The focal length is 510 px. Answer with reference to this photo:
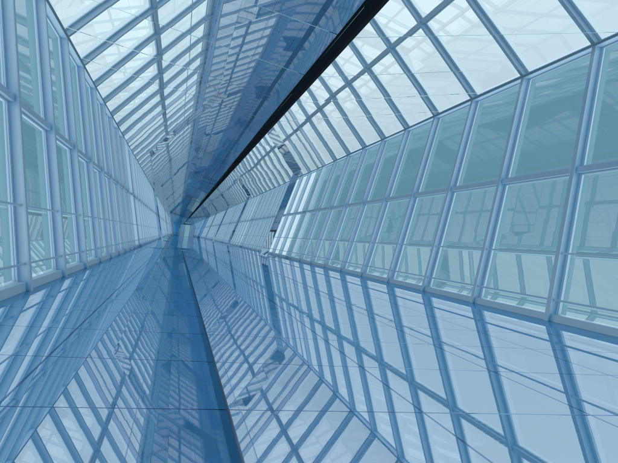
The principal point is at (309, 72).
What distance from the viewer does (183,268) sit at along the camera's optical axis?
11609mm

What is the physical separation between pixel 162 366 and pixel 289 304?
12.5ft

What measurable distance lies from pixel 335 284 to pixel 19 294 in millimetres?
6548

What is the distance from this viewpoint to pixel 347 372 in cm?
333

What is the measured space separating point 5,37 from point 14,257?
5110 cm

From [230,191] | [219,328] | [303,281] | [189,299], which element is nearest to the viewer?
[219,328]

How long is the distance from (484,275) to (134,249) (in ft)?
48.8

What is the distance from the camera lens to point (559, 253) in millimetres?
7595

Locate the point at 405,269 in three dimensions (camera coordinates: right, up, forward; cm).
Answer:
(597, -1224, 3166)

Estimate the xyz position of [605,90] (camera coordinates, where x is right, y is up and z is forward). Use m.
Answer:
(27.95, -1.67, 48.24)

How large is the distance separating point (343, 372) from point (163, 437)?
159 centimetres

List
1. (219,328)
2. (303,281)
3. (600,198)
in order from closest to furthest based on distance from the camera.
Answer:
(219,328) → (303,281) → (600,198)

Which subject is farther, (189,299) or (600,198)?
(600,198)

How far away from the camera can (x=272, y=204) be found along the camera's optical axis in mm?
36275

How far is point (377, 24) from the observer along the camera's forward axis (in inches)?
265

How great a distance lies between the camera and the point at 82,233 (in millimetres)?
9748

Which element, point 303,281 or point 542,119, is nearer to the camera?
point 303,281

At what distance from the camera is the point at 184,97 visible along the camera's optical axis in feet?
41.8

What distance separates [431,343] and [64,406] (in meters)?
3.38

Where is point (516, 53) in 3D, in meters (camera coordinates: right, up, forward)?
(3.65, 0.32, 8.96)

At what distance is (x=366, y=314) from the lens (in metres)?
6.26

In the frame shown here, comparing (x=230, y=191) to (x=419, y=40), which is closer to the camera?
(x=419, y=40)

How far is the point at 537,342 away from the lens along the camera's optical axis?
5.27 m
